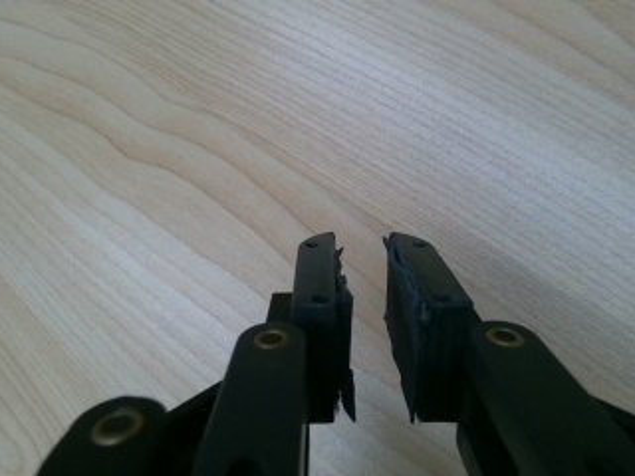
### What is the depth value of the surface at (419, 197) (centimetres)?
Around 13.9 centimetres.

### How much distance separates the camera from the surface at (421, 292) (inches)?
Around 3.0 inches.

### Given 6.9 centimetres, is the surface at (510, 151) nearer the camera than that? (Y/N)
N.

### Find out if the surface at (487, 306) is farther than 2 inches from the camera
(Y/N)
Y.

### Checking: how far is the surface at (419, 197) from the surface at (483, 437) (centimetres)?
Around 8.5 centimetres.

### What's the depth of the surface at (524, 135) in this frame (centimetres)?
Around 13.5 centimetres.

